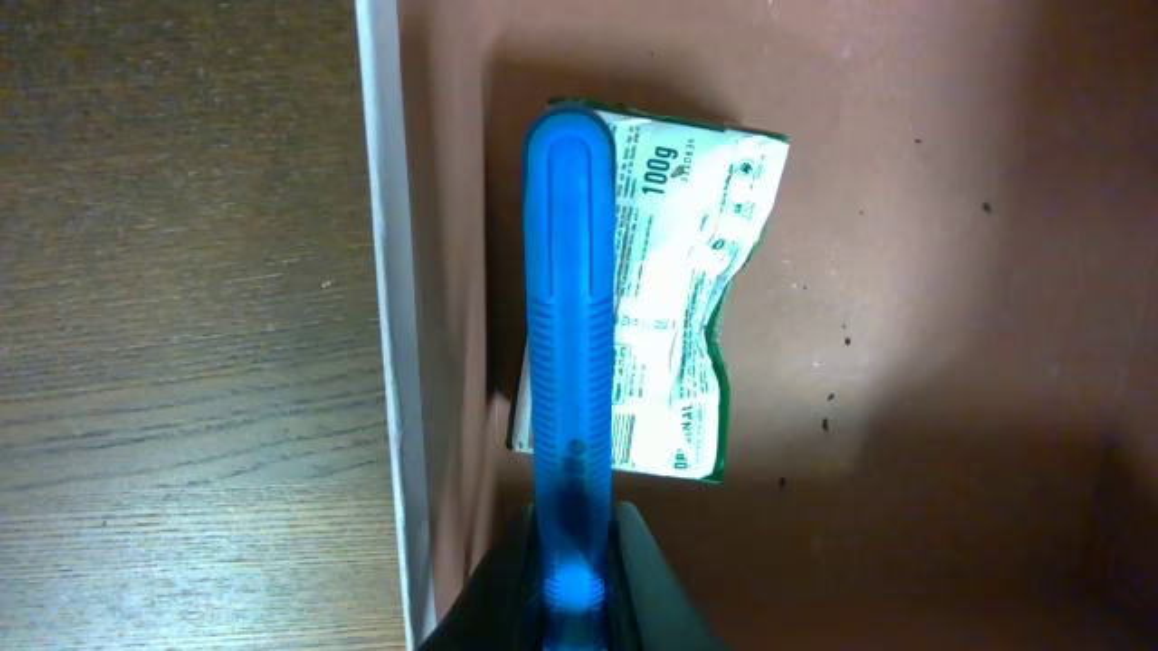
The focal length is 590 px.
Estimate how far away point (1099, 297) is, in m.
0.167
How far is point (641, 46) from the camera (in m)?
0.151
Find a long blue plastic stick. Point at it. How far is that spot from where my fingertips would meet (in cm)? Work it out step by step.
Where the fingertips would meet: pixel (574, 534), depth ≈ 9.5 cm
Long blue plastic stick: pixel (569, 156), depth ≈ 6.3 cm
Ahead = object depth - fingertip depth = 6.3 - 9.5 = -3.2 cm
Right of the fingertips ≈ 0.0 cm
Down from the fingertips ≈ -5.2 cm
Distance = √(ahead² + right² + down²) = √((-3.2)² + 0.0² + (-5.2)²) = 6.1 cm
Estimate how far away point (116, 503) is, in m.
0.182
